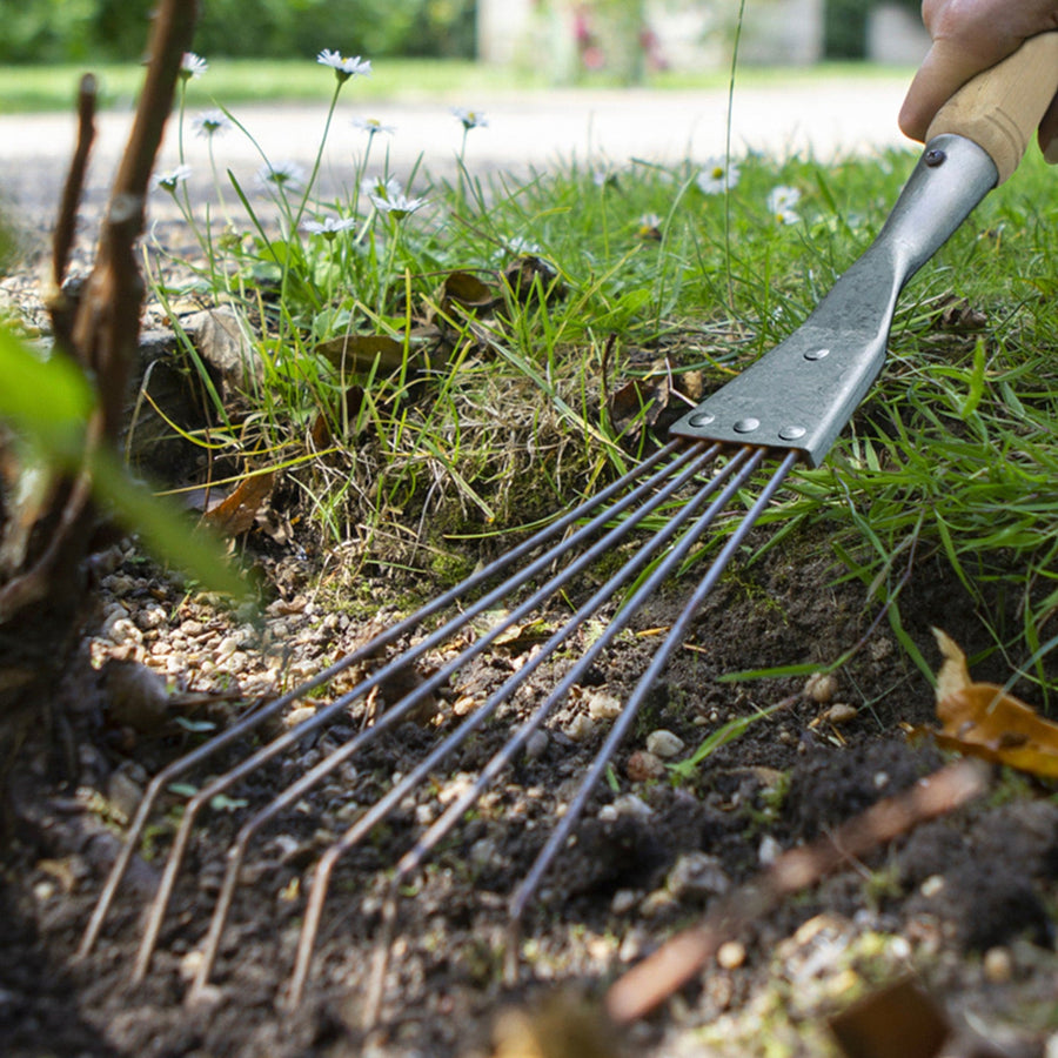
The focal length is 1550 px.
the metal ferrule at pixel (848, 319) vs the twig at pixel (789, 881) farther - the metal ferrule
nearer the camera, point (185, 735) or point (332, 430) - point (185, 735)
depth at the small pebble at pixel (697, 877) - 13.5 inches
